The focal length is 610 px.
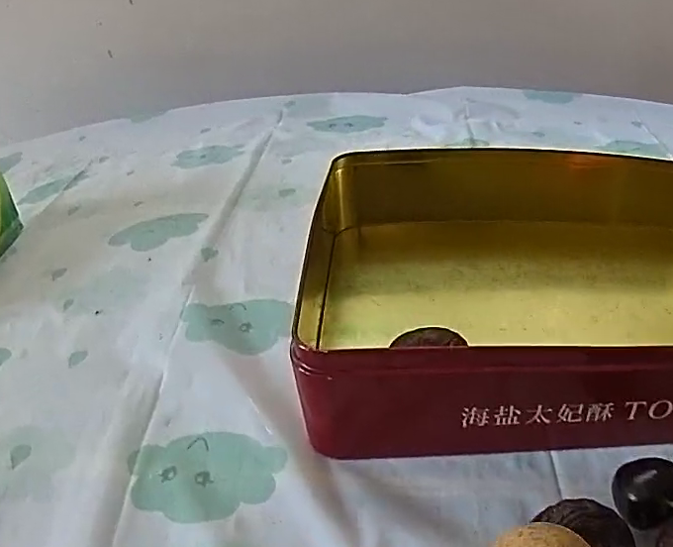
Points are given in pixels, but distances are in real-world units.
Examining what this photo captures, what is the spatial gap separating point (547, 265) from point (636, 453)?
0.443 ft

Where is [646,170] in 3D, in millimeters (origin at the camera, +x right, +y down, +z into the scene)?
(176, -68, 323)

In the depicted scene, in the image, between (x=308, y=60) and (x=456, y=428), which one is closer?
(x=456, y=428)

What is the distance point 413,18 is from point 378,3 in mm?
44

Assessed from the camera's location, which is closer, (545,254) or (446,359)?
(446,359)

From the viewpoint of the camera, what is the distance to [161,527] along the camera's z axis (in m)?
0.20

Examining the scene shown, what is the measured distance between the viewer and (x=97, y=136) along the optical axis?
60.4 cm

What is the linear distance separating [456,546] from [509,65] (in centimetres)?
62.3

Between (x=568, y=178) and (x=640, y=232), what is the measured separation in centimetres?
6.0

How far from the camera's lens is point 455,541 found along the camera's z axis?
185 mm

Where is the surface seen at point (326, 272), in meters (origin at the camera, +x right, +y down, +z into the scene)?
(-0.005, -0.001, 0.304)

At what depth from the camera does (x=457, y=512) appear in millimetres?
195

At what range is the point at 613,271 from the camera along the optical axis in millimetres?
311

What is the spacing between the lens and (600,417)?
201 millimetres

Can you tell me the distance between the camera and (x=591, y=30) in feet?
2.10

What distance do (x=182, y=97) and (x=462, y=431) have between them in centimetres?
66.1

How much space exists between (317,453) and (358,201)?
0.555ft

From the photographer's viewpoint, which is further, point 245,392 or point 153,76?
point 153,76

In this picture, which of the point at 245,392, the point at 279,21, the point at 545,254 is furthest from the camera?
the point at 279,21

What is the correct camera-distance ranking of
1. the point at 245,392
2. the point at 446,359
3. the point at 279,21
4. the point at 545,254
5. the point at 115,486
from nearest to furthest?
the point at 446,359 < the point at 115,486 < the point at 245,392 < the point at 545,254 < the point at 279,21

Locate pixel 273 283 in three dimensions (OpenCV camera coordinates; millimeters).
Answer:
(-34, 5, 329)

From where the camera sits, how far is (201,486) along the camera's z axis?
22.0 centimetres

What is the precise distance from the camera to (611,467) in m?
0.20
